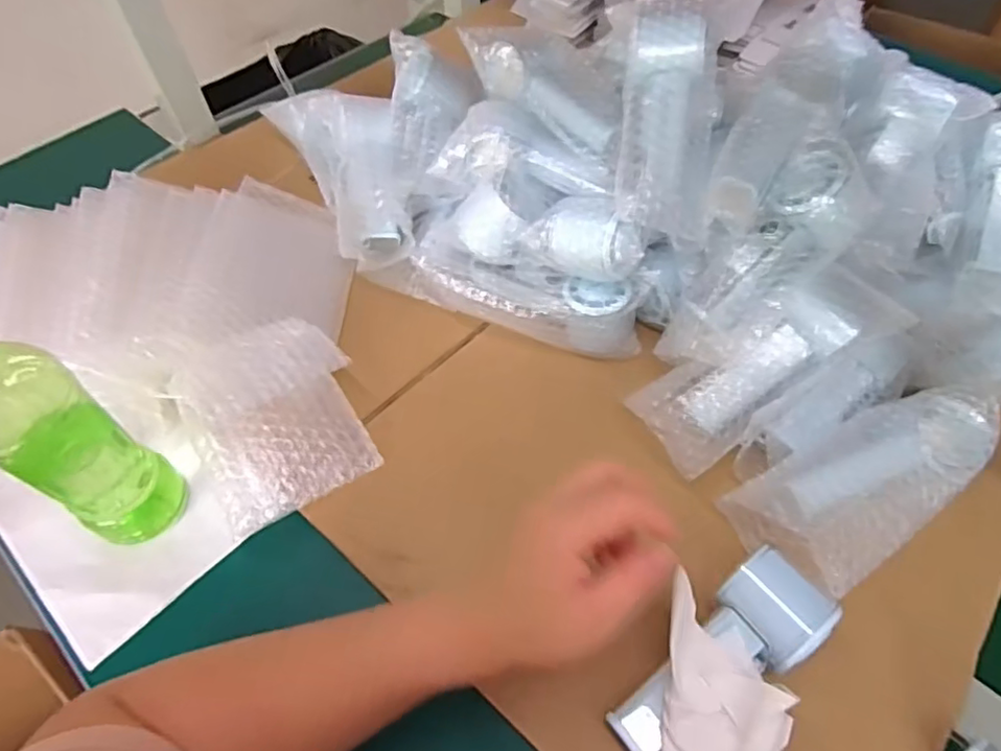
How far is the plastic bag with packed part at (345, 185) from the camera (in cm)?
62.4
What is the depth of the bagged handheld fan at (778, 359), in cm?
45.7
